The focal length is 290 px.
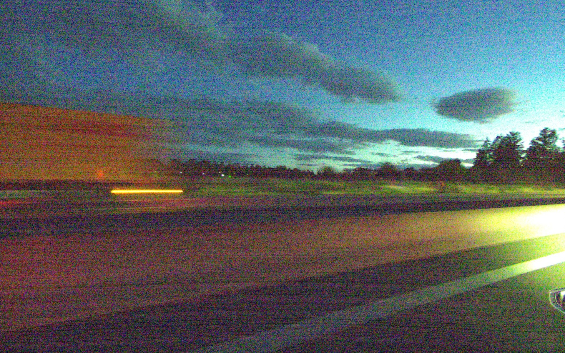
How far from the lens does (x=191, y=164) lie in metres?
14.7

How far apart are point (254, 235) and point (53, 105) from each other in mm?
12473

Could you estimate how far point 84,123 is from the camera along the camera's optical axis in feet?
40.7

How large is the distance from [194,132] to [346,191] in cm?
1868

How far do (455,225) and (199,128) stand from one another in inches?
484

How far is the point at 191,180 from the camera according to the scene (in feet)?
48.2

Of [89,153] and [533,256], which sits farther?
[89,153]

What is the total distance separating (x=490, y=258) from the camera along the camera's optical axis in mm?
5586

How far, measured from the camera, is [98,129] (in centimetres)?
1263

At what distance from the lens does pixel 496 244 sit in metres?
6.84

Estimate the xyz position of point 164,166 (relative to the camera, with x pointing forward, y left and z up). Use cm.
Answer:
(1405, 585, 57)

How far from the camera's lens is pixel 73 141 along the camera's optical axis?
12.2 metres

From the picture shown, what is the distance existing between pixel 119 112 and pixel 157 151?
2280 millimetres

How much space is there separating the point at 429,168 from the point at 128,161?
5403 centimetres

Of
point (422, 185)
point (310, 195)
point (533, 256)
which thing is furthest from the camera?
point (422, 185)

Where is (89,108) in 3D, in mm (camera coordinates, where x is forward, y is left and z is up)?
(12401, 8334, 2868)

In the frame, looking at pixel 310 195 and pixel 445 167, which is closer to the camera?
pixel 310 195

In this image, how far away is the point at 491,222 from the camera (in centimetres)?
717

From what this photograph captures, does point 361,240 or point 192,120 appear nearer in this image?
point 361,240

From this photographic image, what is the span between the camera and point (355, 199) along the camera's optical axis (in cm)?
2102

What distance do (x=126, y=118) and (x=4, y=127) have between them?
13.8ft

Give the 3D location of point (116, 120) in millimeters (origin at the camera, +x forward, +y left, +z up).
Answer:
(12979, 7535, 2499)

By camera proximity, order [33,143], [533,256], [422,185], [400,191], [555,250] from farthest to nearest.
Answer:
[422,185] > [400,191] > [33,143] > [555,250] > [533,256]
